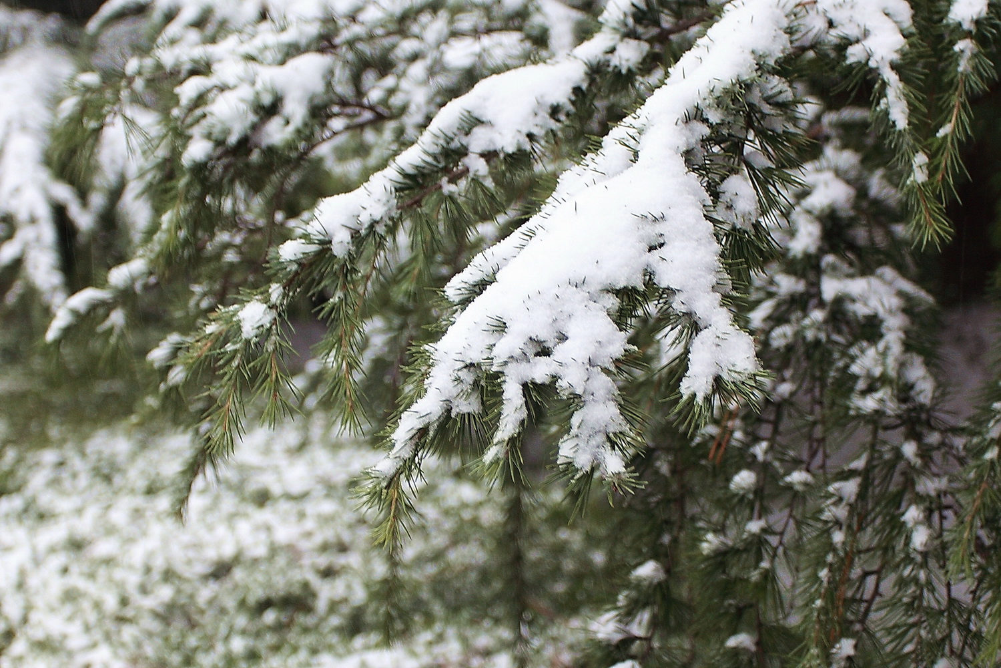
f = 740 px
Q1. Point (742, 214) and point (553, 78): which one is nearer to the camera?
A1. point (742, 214)

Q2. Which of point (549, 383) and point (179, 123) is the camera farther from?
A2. point (179, 123)

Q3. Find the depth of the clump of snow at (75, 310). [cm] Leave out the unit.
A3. 79.2

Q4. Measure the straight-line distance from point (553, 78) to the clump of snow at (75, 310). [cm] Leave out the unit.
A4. 56.1

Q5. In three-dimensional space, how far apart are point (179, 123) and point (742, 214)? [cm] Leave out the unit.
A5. 56.6

